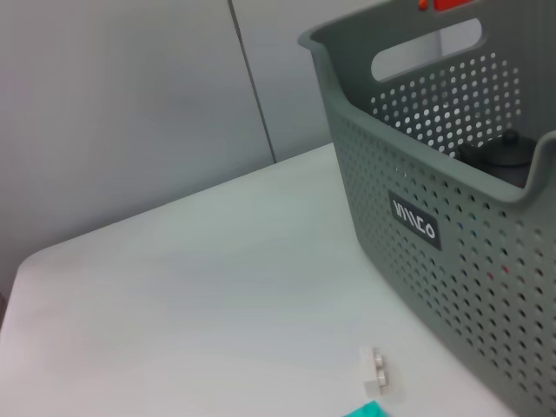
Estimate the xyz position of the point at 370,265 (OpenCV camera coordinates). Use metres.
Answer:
(0.077, 0.048, 0.462)

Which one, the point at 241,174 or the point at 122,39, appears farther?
the point at 241,174

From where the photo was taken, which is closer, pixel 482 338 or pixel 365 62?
pixel 482 338

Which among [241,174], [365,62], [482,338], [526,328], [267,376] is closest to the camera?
[526,328]

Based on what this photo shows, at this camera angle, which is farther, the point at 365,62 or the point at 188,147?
the point at 188,147

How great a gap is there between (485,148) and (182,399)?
0.333 metres

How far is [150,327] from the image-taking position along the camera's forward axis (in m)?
0.470

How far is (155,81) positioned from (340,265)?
0.333 metres

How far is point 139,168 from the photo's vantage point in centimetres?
67.8

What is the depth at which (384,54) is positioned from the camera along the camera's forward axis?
707 millimetres

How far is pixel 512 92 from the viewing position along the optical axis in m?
0.505

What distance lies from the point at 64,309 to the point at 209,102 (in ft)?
0.983

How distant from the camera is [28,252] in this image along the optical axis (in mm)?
681

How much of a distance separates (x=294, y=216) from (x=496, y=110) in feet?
0.745

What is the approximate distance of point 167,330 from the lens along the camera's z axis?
46.1 centimetres

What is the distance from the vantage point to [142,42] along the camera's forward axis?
0.614 metres

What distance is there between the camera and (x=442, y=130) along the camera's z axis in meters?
0.506

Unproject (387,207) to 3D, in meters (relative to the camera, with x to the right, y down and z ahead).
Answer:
(0.070, -0.003, 0.354)

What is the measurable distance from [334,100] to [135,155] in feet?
1.238

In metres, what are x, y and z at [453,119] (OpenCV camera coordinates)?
(0.162, -0.087, 0.504)

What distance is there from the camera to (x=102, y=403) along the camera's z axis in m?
0.406

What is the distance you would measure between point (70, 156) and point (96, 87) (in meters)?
0.092

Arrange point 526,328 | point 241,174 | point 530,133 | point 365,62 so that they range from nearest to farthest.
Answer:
point 526,328 < point 365,62 < point 530,133 < point 241,174
